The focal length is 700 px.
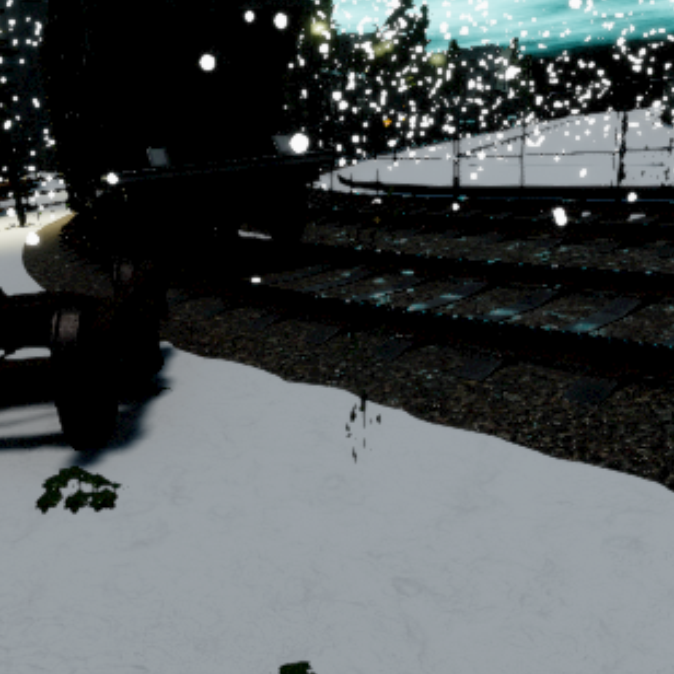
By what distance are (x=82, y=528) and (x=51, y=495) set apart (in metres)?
0.31

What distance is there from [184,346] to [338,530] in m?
3.74

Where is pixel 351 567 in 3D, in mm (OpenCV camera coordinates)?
(50, 1016, 3019)

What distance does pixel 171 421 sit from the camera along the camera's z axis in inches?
187

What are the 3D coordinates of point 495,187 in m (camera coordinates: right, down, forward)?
(3.86, -3.70, 19.22)

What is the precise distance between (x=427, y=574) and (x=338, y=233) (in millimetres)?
10727

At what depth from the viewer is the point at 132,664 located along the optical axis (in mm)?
2402

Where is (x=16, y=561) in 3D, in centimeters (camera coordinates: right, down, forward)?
(-153, 107, 306)

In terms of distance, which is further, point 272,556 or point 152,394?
point 152,394

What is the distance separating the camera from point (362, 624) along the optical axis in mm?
2637

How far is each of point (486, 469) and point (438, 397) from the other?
1044mm

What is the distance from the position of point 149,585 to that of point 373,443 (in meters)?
1.79

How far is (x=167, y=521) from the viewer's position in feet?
11.2

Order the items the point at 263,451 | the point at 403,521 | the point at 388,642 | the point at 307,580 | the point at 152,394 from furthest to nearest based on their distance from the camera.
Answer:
1. the point at 152,394
2. the point at 263,451
3. the point at 403,521
4. the point at 307,580
5. the point at 388,642

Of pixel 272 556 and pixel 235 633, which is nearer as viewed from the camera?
pixel 235 633

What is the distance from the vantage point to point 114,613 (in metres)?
2.70

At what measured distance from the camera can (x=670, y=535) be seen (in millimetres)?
3230

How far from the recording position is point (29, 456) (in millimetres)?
4262

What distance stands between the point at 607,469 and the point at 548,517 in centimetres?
63

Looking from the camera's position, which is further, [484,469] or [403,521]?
[484,469]

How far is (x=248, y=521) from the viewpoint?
3411 millimetres

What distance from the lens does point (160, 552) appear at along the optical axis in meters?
3.14

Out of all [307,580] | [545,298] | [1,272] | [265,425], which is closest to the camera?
[307,580]
